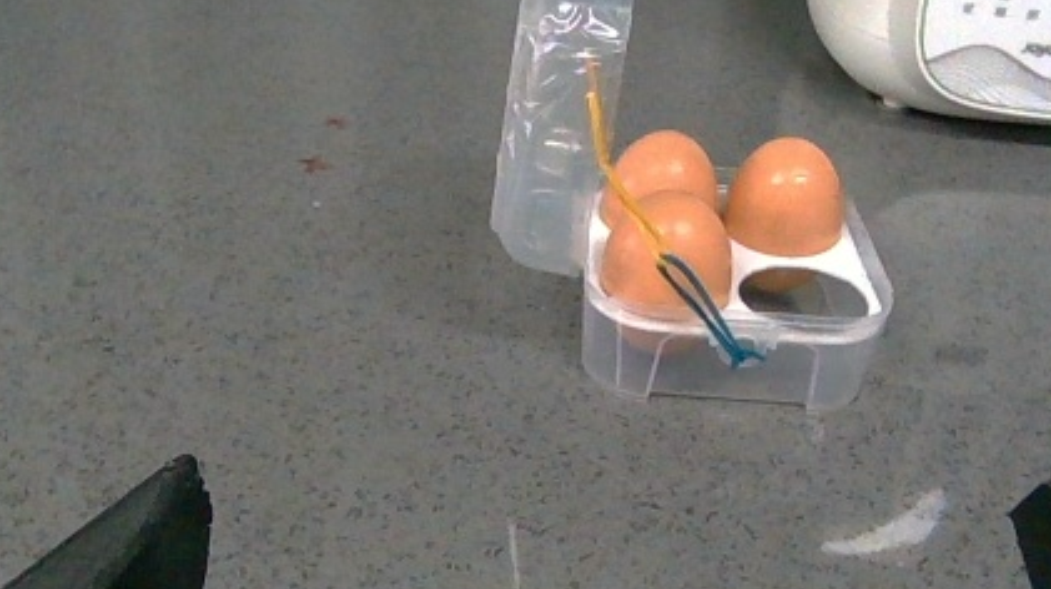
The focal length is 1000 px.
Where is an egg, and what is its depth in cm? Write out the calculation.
Position in the image: (785, 200)
Edges: (730, 197), (842, 197)
Span in pixels = 842 - 730 = 112 px
True span ~ 3.8 cm
Depth = focal length * true span / span in pixels = 1000 * 3.8 / 112 = 33.9 cm
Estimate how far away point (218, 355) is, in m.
0.337
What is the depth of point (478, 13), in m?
0.673
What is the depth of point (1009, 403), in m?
0.338
